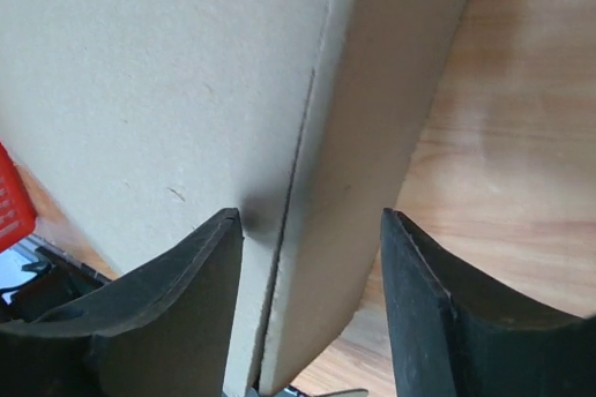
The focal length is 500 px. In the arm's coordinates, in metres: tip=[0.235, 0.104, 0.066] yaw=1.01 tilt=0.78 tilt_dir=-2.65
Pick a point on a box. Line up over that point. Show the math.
Box: pixel (205, 25)
Where the gripper would land: (290, 218)
Error right in the image ≈ -0.023 m
Error up in the image ≈ 0.055 m
Image right, in the arm's axes = (cos(yaw), sin(yaw)) = (cos(1.01), sin(1.01)) = (0.532, 0.847)
Image up, in the arm's axes = (-sin(yaw), cos(yaw)) = (-0.847, 0.532)
Move = error right · image right + error up · image up = -0.023 · (0.532, 0.847) + 0.055 · (-0.847, 0.532) = (-0.059, 0.010) m
Goal = tip + move = (0.235, 0.104) + (-0.059, 0.010) = (0.176, 0.114) m
Length of the move = √((-0.059)² + 0.010²) = 0.060 m
Lined up already (within 0.02 m)? 0.060 ≥ 0.02, so no
